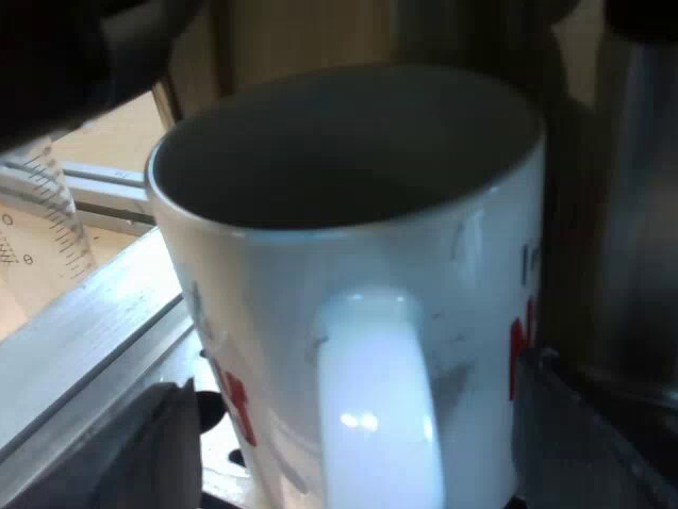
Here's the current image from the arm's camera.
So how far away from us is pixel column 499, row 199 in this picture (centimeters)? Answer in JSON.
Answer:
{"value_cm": 11.2}
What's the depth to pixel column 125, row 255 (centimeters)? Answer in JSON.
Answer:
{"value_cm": 30.3}
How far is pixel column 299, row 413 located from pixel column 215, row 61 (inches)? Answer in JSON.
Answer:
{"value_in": 4.5}
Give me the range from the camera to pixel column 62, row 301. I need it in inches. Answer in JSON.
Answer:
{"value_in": 11.0}
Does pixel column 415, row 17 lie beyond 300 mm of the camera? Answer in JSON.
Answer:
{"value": false}
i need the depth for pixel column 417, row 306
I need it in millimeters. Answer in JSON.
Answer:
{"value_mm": 113}
